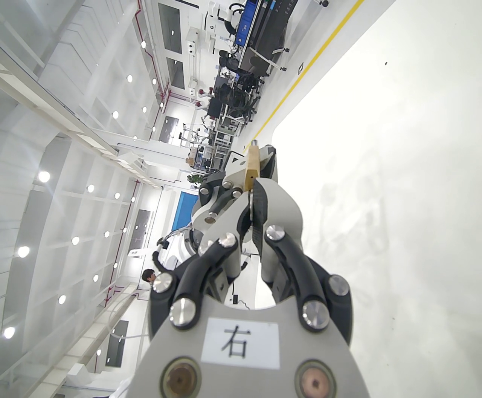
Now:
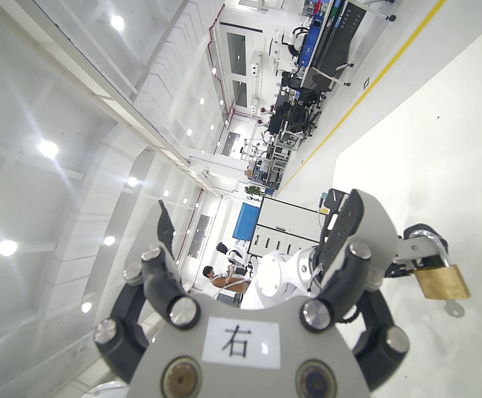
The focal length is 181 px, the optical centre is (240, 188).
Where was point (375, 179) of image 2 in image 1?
[314, 150]
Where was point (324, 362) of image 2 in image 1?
on the gripper
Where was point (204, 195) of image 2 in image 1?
[140, 187]
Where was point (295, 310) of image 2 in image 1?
on the gripper
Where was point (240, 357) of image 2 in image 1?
on the gripper
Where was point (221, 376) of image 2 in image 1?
on the gripper
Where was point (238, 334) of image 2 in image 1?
on the gripper
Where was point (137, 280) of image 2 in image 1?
on the gripper
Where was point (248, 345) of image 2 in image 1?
on the gripper
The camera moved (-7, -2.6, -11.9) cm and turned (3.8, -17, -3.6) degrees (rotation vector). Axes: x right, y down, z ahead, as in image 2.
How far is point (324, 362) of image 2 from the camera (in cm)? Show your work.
Match in image 1: it moves with the camera, so can't triangulate
Depth ≈ 5.7 cm
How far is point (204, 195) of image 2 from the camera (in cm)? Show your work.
Match in image 1: (140, 187)
Lens distortion: small
With the camera's turn undone = (140, 187) rotated by (-3.8, 17, 3.6) degrees = (202, 195)
Disparity in x = 202 − 204 = -2 px, too small to triangulate
Depth ≈ 831.1 cm
